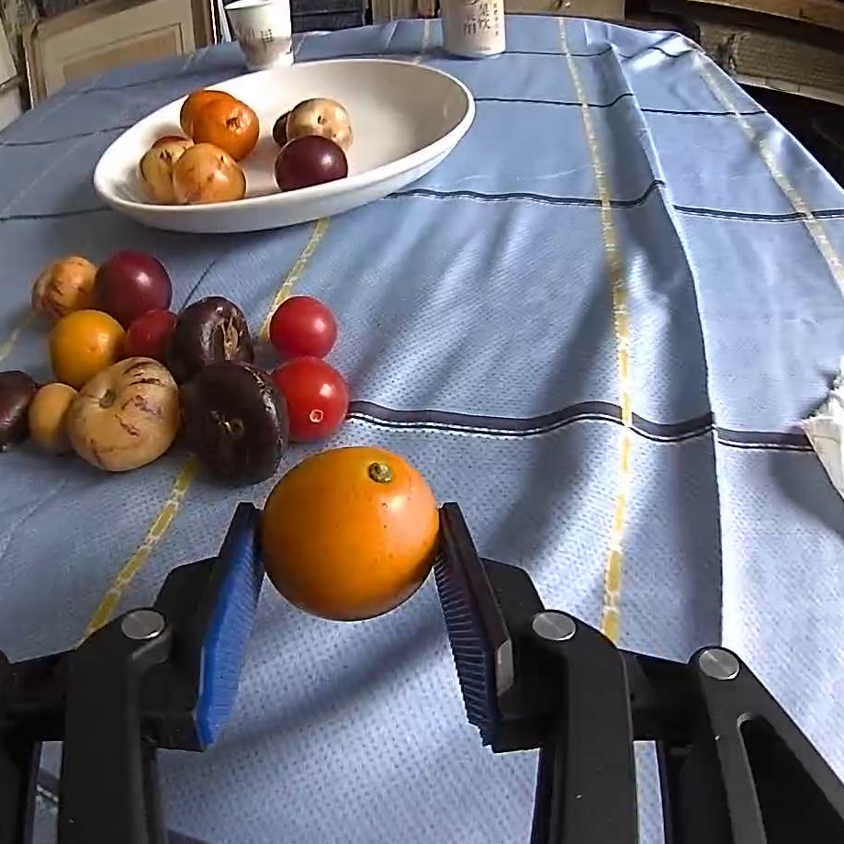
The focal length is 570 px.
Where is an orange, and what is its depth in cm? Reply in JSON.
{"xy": [349, 523], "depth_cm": 10.2}
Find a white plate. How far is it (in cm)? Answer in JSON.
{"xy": [410, 112], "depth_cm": 37.6}
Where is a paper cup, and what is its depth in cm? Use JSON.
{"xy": [263, 17], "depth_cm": 50.3}
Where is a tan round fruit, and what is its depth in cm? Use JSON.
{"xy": [53, 399], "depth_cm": 20.7}
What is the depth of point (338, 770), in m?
0.118
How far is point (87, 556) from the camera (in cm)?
17.7
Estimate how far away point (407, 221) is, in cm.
29.6
